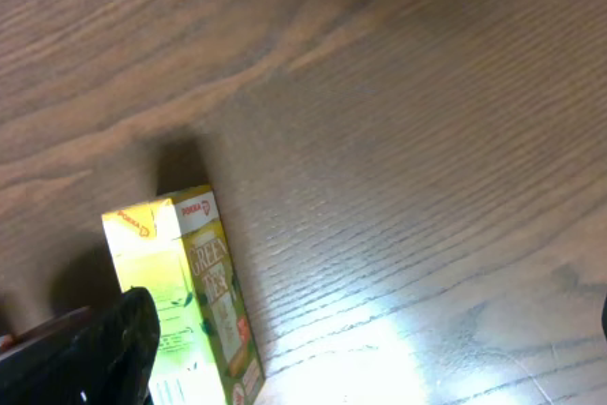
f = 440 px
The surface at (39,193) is 0.00m above the work surface.
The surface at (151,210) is 0.05m above the work surface.
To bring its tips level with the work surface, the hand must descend 0.18m.
